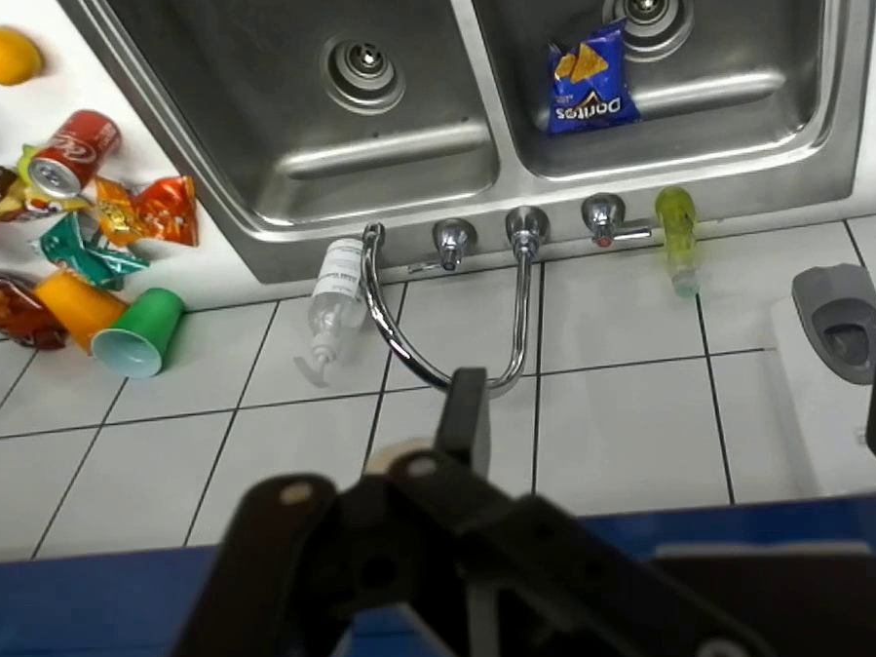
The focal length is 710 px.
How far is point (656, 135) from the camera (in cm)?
89.3
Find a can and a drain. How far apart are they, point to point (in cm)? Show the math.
Can: pixel (64, 165), depth ~ 80.9 cm
Drain: pixel (363, 74), depth ~ 91.2 cm
Offset in the image plane ~ 34.2 cm
Depth offset = 91.2 - 80.9 = 10.3 cm
Straight-line distance = sqrt(offset in the image plane**2 + depth offset**2) = sqrt(34.2**2 + 10.3**2) = 35.7 cm
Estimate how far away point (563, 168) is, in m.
0.90
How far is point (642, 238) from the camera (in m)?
0.94
